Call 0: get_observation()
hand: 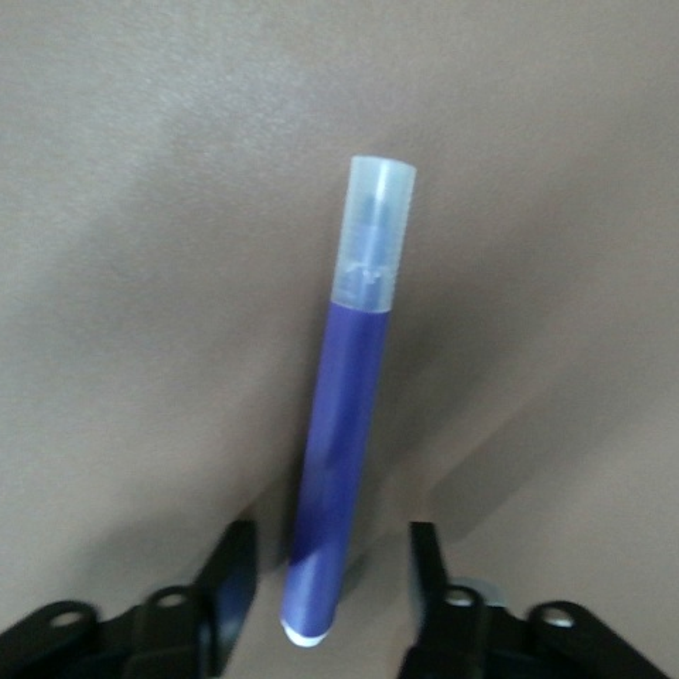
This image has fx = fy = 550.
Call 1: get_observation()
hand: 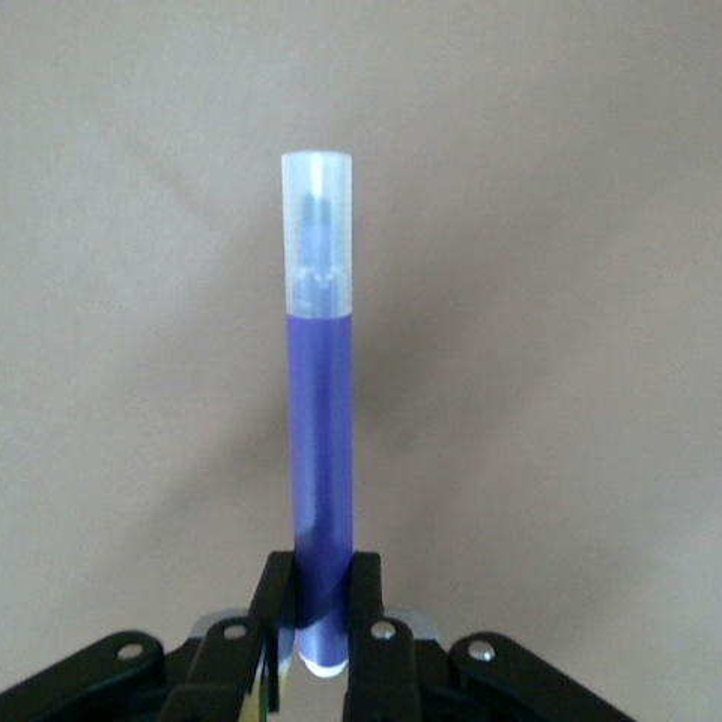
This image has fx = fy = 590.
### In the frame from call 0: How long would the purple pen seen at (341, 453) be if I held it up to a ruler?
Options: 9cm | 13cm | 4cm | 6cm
13cm

